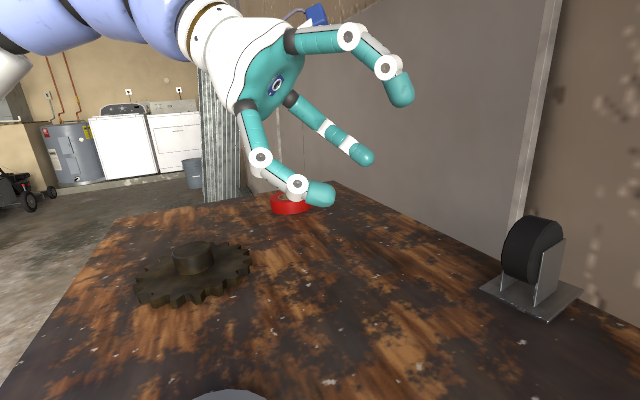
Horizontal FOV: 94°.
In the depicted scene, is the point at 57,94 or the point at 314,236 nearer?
the point at 314,236

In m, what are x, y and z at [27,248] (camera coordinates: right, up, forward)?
(-2.467, -0.409, 2.539)

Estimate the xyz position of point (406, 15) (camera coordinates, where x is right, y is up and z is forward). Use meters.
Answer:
(0.169, 0.361, 0.589)

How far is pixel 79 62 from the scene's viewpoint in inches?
181.41

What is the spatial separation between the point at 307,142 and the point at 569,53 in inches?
35.71

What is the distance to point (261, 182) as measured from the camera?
214.8cm

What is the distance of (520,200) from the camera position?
0.43 meters

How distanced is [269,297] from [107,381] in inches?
4.65

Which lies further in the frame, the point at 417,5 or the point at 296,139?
the point at 296,139

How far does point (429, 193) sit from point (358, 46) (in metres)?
0.44

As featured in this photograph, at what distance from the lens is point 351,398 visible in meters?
0.17

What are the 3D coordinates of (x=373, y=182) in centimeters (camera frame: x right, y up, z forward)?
(13.9, 4.5, 78.3)

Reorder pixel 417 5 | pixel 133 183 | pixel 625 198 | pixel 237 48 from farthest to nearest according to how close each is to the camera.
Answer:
1. pixel 133 183
2. pixel 417 5
3. pixel 625 198
4. pixel 237 48

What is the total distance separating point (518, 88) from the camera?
0.41 m

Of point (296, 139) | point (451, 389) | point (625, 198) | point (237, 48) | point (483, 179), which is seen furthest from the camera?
point (296, 139)

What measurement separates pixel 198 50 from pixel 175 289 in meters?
0.21

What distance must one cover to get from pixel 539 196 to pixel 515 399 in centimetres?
36.3

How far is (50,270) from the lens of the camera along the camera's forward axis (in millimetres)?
2132

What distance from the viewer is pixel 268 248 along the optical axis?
0.35 metres

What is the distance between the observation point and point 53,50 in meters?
0.30

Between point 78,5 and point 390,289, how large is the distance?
35.9cm

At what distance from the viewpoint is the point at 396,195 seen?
697 mm
